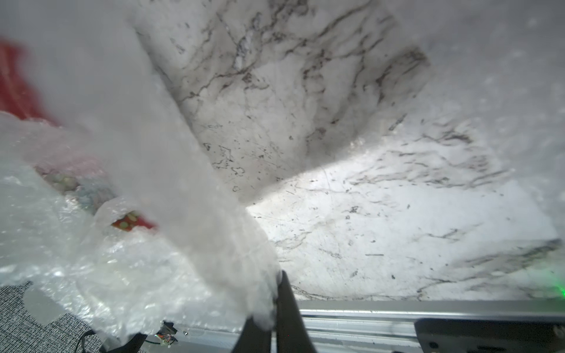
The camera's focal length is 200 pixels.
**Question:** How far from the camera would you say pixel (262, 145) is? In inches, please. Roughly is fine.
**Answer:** 5 in

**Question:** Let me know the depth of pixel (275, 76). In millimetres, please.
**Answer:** 100 mm

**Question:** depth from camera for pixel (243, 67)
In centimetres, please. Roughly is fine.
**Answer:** 10 cm

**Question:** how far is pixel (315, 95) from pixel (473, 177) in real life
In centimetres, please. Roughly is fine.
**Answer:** 9 cm

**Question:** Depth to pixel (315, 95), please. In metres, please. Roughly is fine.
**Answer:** 0.10 m

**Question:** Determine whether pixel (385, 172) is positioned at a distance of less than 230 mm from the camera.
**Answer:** yes

